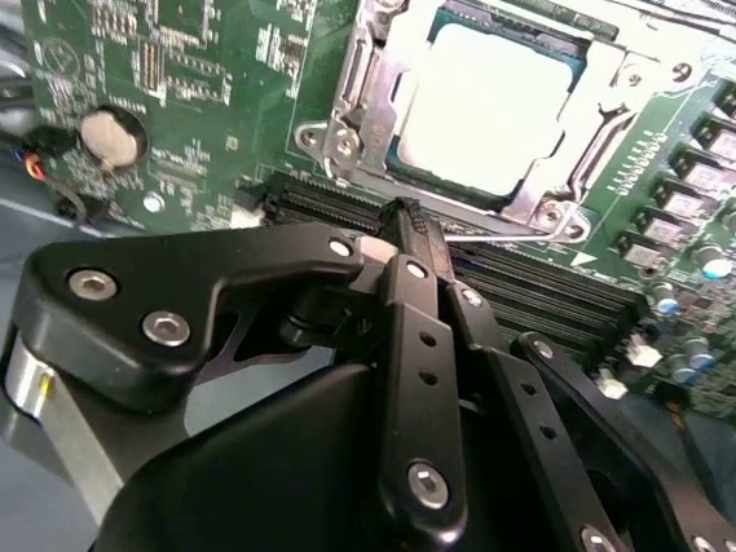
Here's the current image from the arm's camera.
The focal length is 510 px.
Query: What's the depth of the spot at (10, 278) in this frame (inches)? Leave out the unit.
Result: 6.9
Query: Taking depth into account, what's the distance between the spot at (10, 278) and the spot at (79, 73) (inches)? Leave out the unit.
Result: 2.9
Query: Estimate the distance that separates the spot at (92, 309) and the spot at (307, 124). Give it in inches. Leave out the unit.
Result: 4.4
Query: The spot at (496, 513) is it farther from camera than the spot at (307, 124)?
Result: No
Query: Seen from the camera, which is farther off, the spot at (585, 23) or the spot at (93, 266)?
Result: spot at (585, 23)
Query: Which is the more faraway one, the spot at (79, 73) or the spot at (92, 309)?
Result: spot at (79, 73)
Query: What's the spatial distance between the spot at (496, 513) and the spot at (585, 23) (inches)? Leave out the unit.
Result: 4.8
